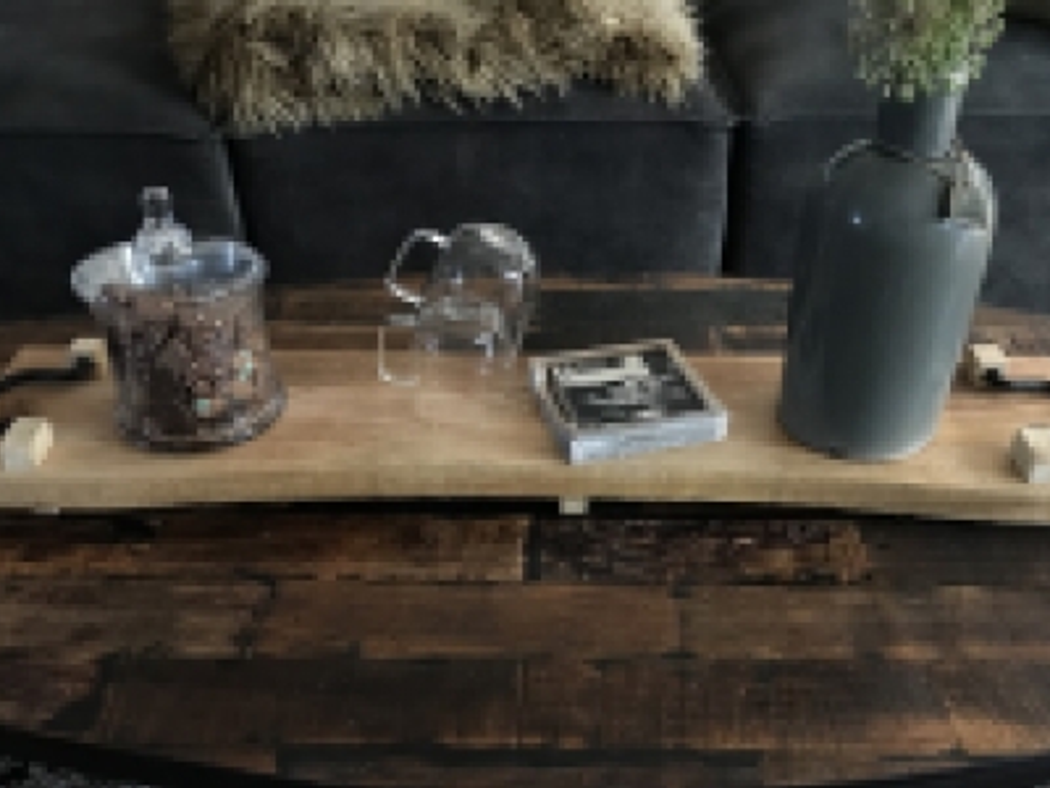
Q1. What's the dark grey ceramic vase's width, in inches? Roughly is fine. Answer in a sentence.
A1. My estimate is 4 inches.

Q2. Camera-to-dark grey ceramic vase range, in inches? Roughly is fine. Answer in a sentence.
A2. I'd say 43 inches.

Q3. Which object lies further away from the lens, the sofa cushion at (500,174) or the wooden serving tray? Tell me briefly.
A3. The sofa cushion.

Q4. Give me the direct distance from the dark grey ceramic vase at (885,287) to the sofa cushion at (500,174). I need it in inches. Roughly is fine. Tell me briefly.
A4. roughly 30 inches

